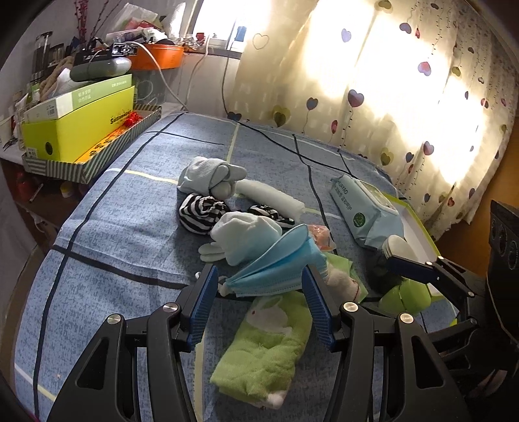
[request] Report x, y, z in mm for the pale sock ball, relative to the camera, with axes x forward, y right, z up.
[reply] (236, -61, 52)
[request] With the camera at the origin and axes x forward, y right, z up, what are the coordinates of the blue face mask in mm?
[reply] (156, 15, -39)
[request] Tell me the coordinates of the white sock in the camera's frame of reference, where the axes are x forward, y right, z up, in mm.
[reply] (166, -9, -13)
